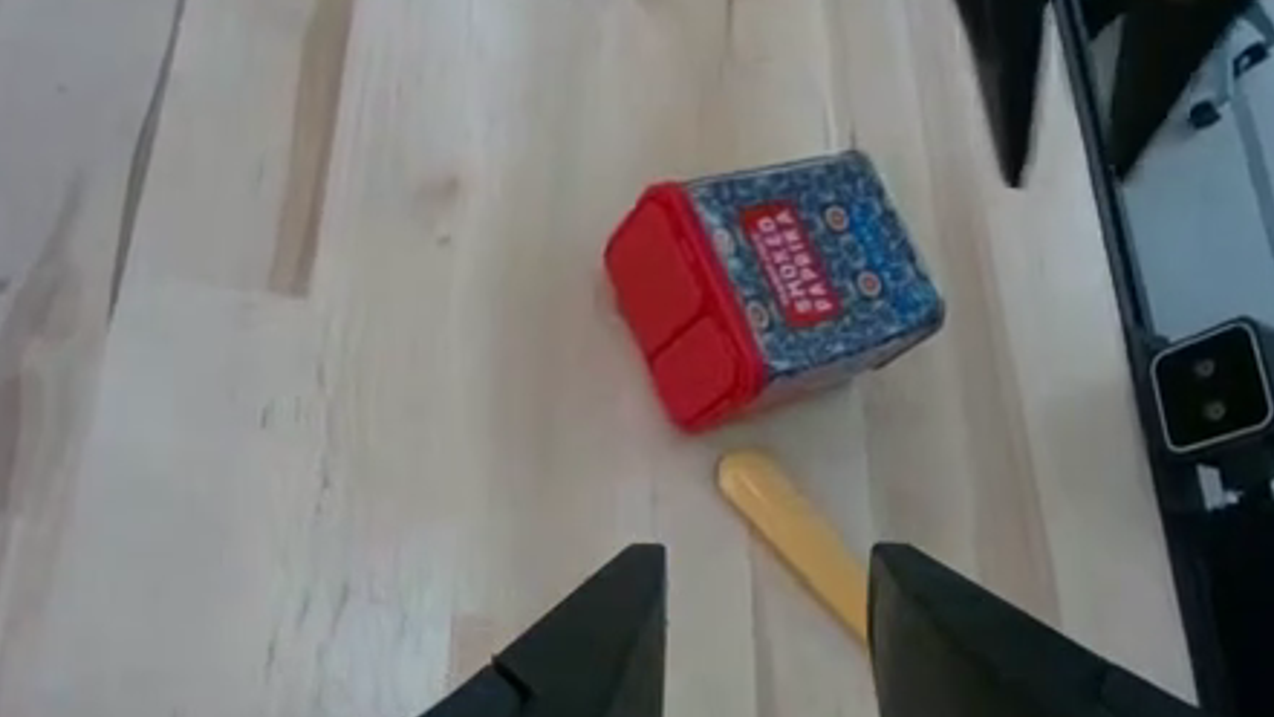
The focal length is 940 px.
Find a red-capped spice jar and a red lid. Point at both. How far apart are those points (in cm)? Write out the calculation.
Red-capped spice jar: pixel (761, 261), depth ≈ 26.2 cm
Red lid: pixel (677, 305), depth ≈ 26.1 cm
Gap across the image ≈ 2.6 cm
Depth gap = 26.2 - 26.1 = 0.1 cm
Total distance = sqrt(gap across the image^2 + depth gap^2) = sqrt(2.6^2 + 0.1^2) = 2.6 cm
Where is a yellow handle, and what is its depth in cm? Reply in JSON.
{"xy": [781, 513], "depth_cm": 28.4}
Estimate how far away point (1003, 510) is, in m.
0.33
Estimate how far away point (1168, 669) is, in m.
0.34
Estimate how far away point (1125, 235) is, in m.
0.42
